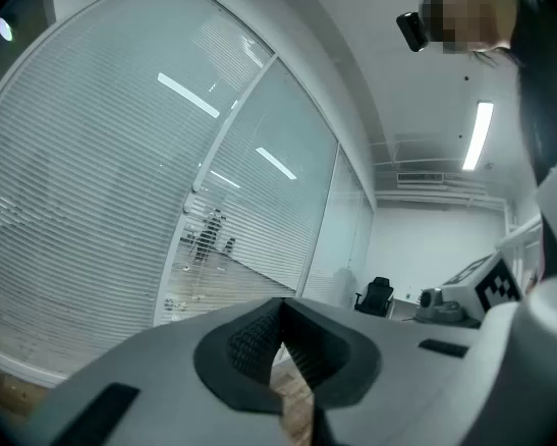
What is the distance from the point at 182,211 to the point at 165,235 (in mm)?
132

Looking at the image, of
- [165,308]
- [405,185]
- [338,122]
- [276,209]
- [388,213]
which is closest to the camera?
[165,308]

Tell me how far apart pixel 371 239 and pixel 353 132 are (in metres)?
2.347

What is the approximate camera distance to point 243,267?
34.63 inches

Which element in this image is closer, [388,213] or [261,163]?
[261,163]

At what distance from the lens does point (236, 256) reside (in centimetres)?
84.1

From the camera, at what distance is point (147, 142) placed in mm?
470

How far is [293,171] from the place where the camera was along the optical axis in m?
1.116

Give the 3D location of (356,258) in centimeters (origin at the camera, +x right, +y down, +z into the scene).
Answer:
(137.9, 62.5, 250.2)

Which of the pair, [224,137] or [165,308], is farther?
[224,137]

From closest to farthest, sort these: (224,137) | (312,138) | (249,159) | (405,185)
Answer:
(224,137) → (249,159) → (312,138) → (405,185)

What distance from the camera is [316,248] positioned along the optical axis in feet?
4.674

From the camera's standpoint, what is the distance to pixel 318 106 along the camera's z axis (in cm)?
126.7

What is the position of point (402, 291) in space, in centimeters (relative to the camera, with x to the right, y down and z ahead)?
(250.8, 141.0, 246.1)

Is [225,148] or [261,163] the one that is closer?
[225,148]

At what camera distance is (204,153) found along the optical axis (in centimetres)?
65.5

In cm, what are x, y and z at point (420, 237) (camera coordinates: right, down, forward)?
(302.8, 33.3, 259.0)

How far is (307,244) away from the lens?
1.322m

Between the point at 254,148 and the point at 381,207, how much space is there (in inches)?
140.82

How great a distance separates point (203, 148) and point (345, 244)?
6.479ft

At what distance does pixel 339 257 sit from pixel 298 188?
119.1 centimetres

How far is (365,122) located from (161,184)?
3200mm

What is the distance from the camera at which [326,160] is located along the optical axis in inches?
57.16
